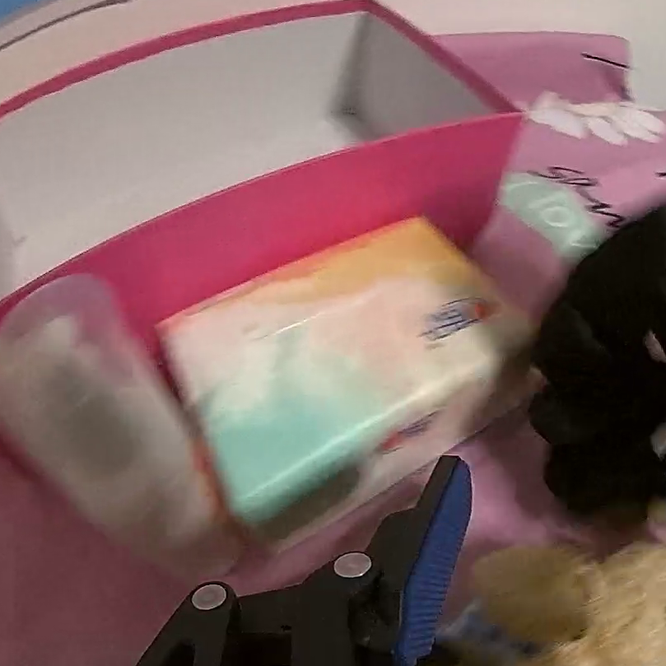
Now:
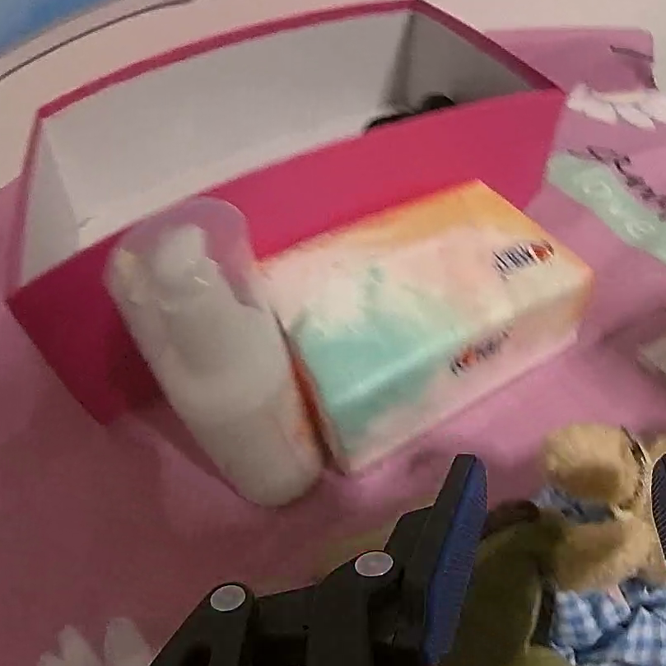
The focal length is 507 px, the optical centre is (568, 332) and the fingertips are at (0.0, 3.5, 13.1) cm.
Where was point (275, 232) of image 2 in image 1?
[189, 284]
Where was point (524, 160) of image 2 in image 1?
[471, 193]
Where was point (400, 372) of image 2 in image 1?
[312, 466]
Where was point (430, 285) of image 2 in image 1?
[351, 355]
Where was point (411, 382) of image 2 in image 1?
[324, 476]
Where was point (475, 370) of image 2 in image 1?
[400, 451]
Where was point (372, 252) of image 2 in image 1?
[292, 311]
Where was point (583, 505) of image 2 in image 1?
[515, 642]
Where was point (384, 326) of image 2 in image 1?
[297, 408]
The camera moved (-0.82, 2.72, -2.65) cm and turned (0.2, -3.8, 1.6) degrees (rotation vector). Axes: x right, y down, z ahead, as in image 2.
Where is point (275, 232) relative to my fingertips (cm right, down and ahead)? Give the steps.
In image 1: (189, 284)
Lens distortion: too large to triangulate
Depth by eye ≈ 17.9 cm
Right of the camera ≈ -11.9 cm
Down from the camera ≈ -4.1 cm
Offset = (right, down, depth) − fingertips = (-11.9, -4.1, 17.9) − (0.0, 3.5, 13.1) = (-11.9, -7.6, 4.8) cm
Is that point where the fingertips would close? no
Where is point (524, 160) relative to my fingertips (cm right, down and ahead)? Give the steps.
In image 1: (471, 193)
Lens distortion: small
With the camera's turn undone = (471, 193) rotated by (-0.2, 3.8, -1.6) degrees = (502, 199)
Shift in y = 199 − 160 = 39 px
Pixels from centre = 199 − 332 = -133 px
Depth = (focal length × move down − pixels from centre × move ahead) ÷ shift = (507 × 2.72 − (-133) × (-2.65)) ÷ 39 = (1379.04 − 352.45) ÷ 39 = 1026.59 ÷ 39 = 26.3 cm
Right of the camera ≈ -2.4 cm
Down from the camera ≈ -9.3 cm
Offset = (right, down, depth) − fingertips = (-2.4, -9.3, 26.3) − (0.0, 3.5, 13.1) = (-2.4, -12.8, 13.2) cm
Is that point where the fingertips would close? no
